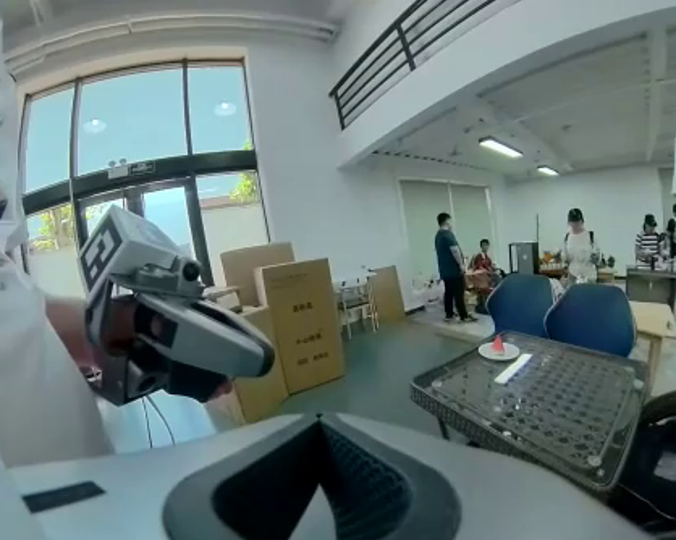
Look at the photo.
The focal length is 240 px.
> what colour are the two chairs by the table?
The chairs are blue.
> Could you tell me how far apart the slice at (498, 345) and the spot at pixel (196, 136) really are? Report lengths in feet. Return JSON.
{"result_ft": 12.9}
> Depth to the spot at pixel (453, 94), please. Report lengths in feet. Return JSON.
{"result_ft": 6.2}
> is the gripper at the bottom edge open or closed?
It looks closed, with the fingertips meeting.
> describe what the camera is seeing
A bright, high-ceilinged room with cardboard boxes, a glass-topped table holding a small plate, two chairs, several people in the background and another handheld gripper device on the left.
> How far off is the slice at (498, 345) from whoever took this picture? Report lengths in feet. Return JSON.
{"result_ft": 2.6}
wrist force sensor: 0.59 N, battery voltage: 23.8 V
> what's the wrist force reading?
0.59 N
